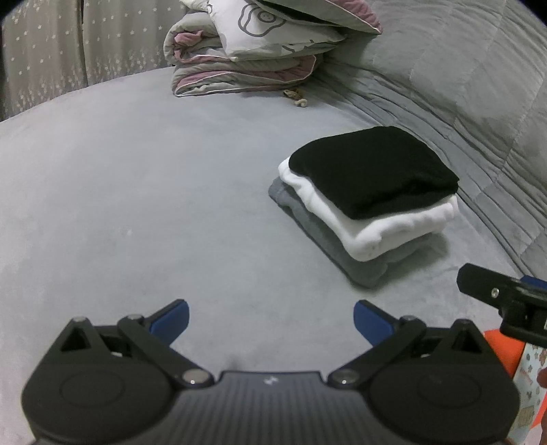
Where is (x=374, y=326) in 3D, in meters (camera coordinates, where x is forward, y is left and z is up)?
(0.111, -0.050, -0.041)

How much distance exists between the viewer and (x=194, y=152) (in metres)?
0.42

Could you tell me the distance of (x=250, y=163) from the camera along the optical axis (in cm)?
41.0

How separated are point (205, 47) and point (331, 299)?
0.80 m

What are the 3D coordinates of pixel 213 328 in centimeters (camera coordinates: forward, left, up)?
(22.6, 5.4, -8.2)

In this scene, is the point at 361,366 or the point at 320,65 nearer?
the point at 361,366

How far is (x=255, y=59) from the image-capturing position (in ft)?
1.90

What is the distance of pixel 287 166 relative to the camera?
307 mm

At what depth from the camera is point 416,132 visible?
18.55 inches

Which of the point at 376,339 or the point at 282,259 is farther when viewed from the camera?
the point at 282,259

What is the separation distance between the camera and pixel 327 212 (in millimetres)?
252

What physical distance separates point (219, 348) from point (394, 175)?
0.758 feet

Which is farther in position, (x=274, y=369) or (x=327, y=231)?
(x=327, y=231)

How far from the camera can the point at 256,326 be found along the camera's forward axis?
0.23m

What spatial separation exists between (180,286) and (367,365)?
223 mm

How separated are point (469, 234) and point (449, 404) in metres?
0.41

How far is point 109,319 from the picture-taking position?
21.3cm

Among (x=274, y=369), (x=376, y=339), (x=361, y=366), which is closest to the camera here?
(x=361, y=366)

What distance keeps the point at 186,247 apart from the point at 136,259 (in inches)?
2.46

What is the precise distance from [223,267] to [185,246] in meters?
0.05

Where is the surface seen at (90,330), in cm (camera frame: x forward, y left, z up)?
(7.2, 6.6, -3.3)

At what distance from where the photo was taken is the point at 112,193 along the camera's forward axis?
33.7 centimetres

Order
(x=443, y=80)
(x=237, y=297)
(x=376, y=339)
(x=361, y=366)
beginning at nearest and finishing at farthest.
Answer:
(x=361, y=366) < (x=376, y=339) < (x=237, y=297) < (x=443, y=80)
